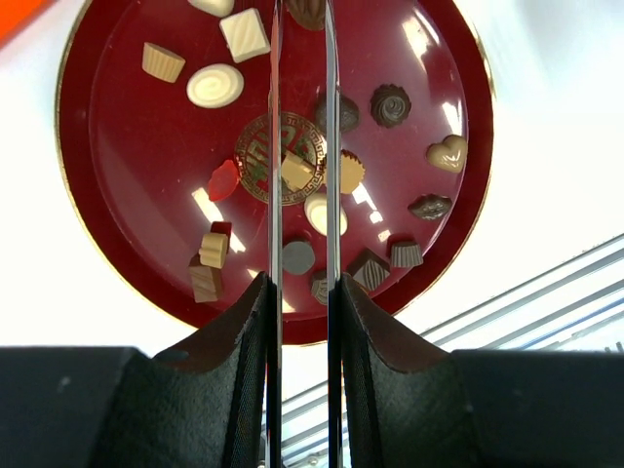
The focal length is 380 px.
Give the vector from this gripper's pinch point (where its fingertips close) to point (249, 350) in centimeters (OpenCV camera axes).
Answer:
(-1.1, 0.7, -6.6)

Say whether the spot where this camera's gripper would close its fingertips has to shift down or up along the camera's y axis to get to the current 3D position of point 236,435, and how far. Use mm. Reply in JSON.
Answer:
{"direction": "down", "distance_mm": 17}

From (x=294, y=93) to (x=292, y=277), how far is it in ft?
0.473

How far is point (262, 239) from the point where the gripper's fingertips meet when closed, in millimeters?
164

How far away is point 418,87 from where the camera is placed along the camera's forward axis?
27.0cm

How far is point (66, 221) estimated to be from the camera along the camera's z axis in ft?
0.990

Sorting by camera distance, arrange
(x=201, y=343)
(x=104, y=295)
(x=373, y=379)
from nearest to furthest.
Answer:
(x=373, y=379) → (x=201, y=343) → (x=104, y=295)

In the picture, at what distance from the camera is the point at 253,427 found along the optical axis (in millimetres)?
84

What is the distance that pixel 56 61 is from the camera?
260 mm

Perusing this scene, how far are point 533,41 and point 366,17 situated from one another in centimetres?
12.0

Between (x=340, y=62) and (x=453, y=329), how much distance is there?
0.247 meters

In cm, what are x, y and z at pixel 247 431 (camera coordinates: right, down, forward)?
(-1.3, 4.0, 7.7)

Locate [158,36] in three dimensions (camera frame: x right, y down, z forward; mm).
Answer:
(-103, -134, 254)

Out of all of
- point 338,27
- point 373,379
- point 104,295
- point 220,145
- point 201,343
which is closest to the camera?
point 373,379

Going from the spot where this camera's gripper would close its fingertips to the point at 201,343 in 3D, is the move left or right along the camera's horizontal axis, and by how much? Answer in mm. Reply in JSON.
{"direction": "left", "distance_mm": 20}

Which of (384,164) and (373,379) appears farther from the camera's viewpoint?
(384,164)

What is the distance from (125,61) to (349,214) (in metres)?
0.192

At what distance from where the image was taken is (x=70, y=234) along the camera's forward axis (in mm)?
305

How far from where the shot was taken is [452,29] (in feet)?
0.810

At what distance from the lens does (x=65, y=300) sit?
12.86 inches

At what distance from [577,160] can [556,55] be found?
0.082 metres

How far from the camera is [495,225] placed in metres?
0.314

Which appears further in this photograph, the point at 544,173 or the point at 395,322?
the point at 544,173

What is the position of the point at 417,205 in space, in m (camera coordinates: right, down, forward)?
(0.081, -0.024, 0.295)

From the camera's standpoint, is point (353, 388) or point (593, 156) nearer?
point (353, 388)

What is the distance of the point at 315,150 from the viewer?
28.2 cm

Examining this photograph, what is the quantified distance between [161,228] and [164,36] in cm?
13.9
